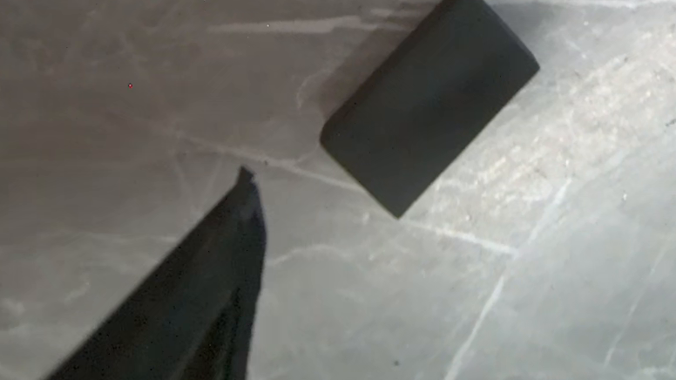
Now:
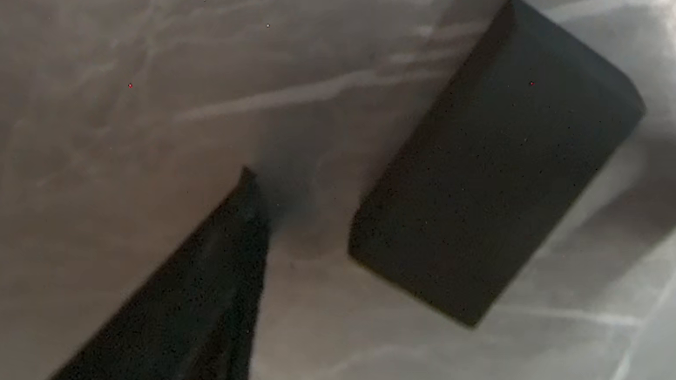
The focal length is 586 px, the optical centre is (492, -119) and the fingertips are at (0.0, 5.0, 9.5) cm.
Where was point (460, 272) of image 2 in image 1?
[394, 175]
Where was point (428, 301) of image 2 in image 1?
[369, 192]
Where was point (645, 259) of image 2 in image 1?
[524, 198]
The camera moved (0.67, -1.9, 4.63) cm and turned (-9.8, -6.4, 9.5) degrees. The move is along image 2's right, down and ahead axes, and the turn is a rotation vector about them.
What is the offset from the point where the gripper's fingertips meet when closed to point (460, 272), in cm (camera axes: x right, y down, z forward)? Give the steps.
Same point in image 1: (394, 175)
Lens distortion: small
Without the rotation = (394, 175) rotated by (9.8, 6.4, -9.5) degrees = (503, 63)
Disparity in y = 63 - 272 = -209 px
Pixels from centre = 63 - (-119) = 182 px
Depth = (focal length * move down - pixels from centre * move ahead) / disparity = (586 * (-1.9) - 182 * 4.63) / (-209) = (-1113.4 - 842.66) / (-209) = -1956.06 / (-209) = 9.4 cm
Right of the camera ≈ -0.5 cm
Down from the camera ≈ 5.8 cm
From the fingertips = (right, down, depth) - fingertips = (-0.5, 5.8, 9.4) - (0.0, 5.0, 9.5) = (-0.5, 0.8, -0.1) cm
Would the fingertips close on that exact spot? yes
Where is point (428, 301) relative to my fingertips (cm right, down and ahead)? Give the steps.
Same point in image 1: (369, 192)
Lens distortion: small
Without the rotation = (369, 192) rotated by (9.8, 6.4, -9.5) degrees = (483, 80)
Disparity in y = 80 - 301 = -221 px
Pixels from centre = 80 - (-119) = 199 px
Depth = (focal length * move down - pixels from centre * move ahead) / disparity = (586 * (-1.9) - 199 * 4.63) / (-221) = (-1113.4 - 921.37) / (-221) = -2034.77 / (-221) = 9.2 cm
Right of the camera ≈ -1.0 cm
Down from the camera ≈ 6.2 cm
From the fingertips = (right, down, depth) - fingertips = (-1.0, 6.2, 9.2) - (0.0, 5.0, 9.5) = (-1.0, 1.2, -0.3) cm
Would the fingertips close on that exact spot? yes
